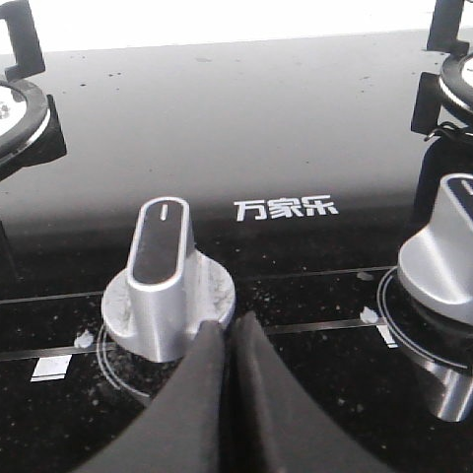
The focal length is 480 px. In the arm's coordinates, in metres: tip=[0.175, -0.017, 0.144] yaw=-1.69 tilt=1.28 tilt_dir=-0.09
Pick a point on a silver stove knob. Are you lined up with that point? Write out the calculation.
Silver stove knob: at (165, 282)
Spot straight below the gripper: (235, 445)
Gap right in the image ≈ -0.017 m
Gap up in the image ≈ 0.023 m
Image right, in the arm's axes = (cos(yaw), sin(yaw)) = (cos(-1.69), sin(-1.69)) = (-0.119, -0.993)
Image up, in the arm's axes = (-sin(yaw), cos(yaw)) = (0.993, -0.119)
Move = gap right × image right + gap up × image up = -0.017 × (-0.119, -0.993) + 0.023 × (0.993, -0.119) = (0.025, 0.014) m
Goal = tip + move = (0.175, -0.017) + (0.025, 0.014) = (0.200, -0.003) m
Length of the move = √(0.025² + 0.014²) = 0.029 m
Lined up (within 0.02 m)? 0.029 ≥ 0.02, so no
